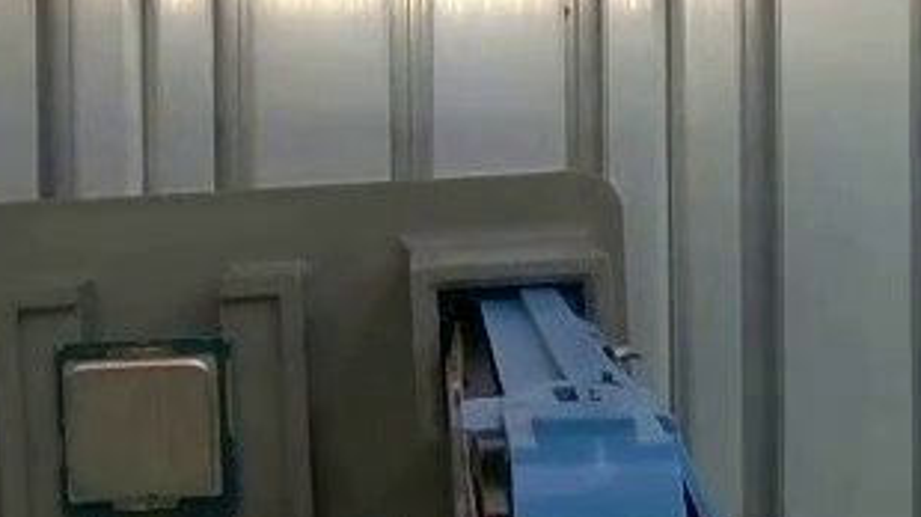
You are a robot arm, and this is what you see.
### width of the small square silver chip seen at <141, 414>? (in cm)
Measured across, the small square silver chip seen at <141, 414> comes to 3 cm.

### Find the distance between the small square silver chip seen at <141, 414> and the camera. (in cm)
The small square silver chip seen at <141, 414> sits 24 cm from the camera.

